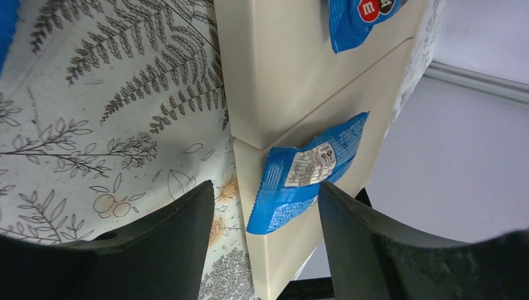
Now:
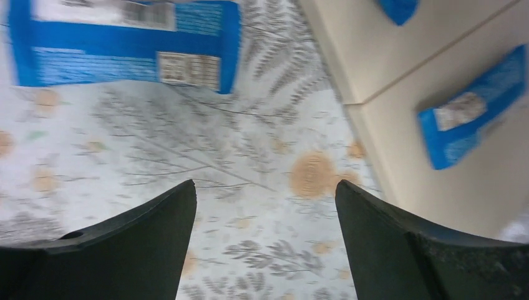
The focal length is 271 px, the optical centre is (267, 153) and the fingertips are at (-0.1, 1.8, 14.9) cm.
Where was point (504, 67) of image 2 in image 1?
[353, 129]
